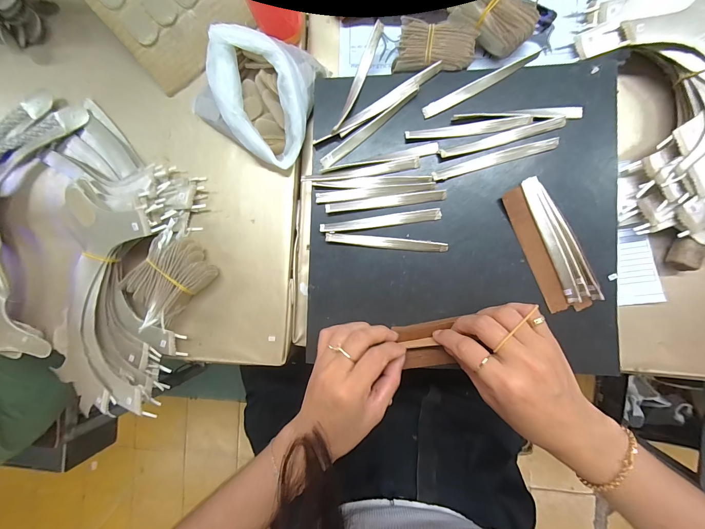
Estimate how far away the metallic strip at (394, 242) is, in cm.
31.0
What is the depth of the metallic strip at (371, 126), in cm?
31.6
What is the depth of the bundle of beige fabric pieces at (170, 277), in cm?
33.4
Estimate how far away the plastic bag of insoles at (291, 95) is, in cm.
32.1
